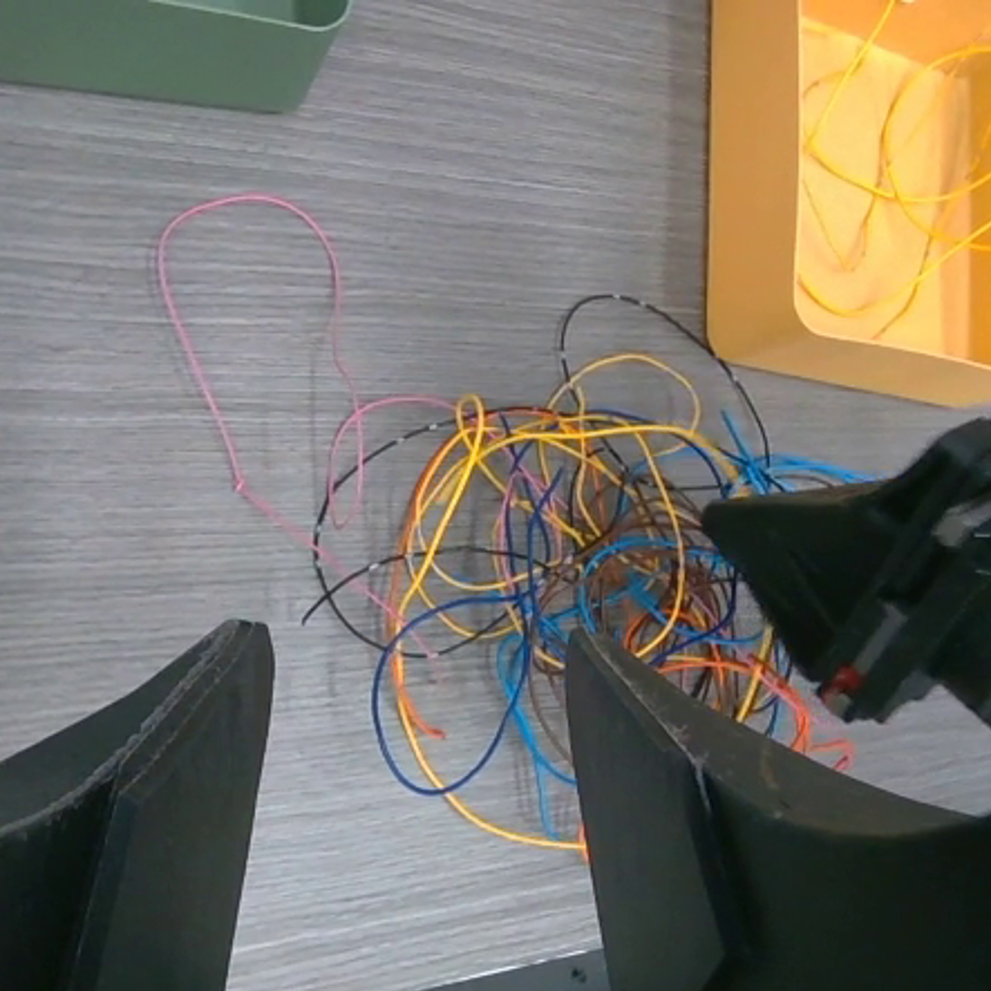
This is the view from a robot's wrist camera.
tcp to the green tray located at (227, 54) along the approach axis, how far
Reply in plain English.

About 235 millimetres, forward only.

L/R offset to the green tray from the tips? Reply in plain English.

For the green tray: 65 millimetres to the left.

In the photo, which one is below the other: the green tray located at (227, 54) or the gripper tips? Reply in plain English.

The gripper tips appear below the green tray located at (227, 54) in the photo.

